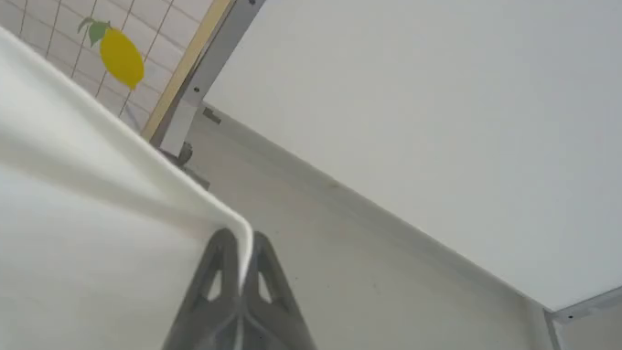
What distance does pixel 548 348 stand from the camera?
1322 mm

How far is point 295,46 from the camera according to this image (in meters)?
0.879

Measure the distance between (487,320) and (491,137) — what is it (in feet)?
1.750

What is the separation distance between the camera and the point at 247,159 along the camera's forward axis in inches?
42.96

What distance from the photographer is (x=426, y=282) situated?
3.942ft

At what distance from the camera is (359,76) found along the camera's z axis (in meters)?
0.916

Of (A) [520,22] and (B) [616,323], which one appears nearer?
(A) [520,22]

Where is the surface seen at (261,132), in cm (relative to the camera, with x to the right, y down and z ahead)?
(-11.3, -9.7, 103.1)

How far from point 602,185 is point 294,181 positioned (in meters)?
0.644

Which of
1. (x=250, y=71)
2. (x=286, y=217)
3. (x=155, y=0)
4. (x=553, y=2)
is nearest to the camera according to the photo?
(x=155, y=0)

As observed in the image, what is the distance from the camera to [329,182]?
1.174m

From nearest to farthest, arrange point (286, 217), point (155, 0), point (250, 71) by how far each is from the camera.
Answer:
point (155, 0), point (250, 71), point (286, 217)

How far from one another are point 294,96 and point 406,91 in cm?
21.6

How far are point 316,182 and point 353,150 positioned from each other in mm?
175

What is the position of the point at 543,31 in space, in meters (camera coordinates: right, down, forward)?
(0.380, -0.237, 0.840)

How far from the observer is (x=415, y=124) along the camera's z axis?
98.2cm

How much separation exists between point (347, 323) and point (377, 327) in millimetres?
83

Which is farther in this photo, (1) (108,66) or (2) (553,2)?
(2) (553,2)

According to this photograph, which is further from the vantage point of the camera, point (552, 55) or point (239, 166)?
point (239, 166)

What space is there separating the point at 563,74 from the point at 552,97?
0.047 meters

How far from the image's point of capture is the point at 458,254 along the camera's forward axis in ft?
4.065

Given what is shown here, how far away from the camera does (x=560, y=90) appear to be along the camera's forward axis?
91.2 cm

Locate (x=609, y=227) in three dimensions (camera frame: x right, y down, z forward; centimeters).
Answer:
(65.7, 11.9, 112.7)
